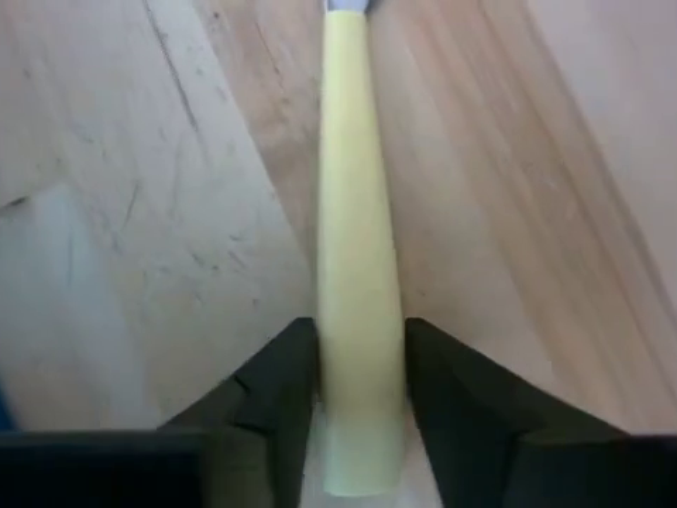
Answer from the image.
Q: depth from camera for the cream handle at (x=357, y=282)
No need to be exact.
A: 9 cm
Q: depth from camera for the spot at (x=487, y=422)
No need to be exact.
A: 7 cm
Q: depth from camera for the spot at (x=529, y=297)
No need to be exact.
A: 10 cm
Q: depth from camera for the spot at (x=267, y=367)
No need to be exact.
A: 8 cm
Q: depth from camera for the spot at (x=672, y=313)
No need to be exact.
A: 10 cm
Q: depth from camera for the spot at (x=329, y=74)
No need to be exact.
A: 9 cm
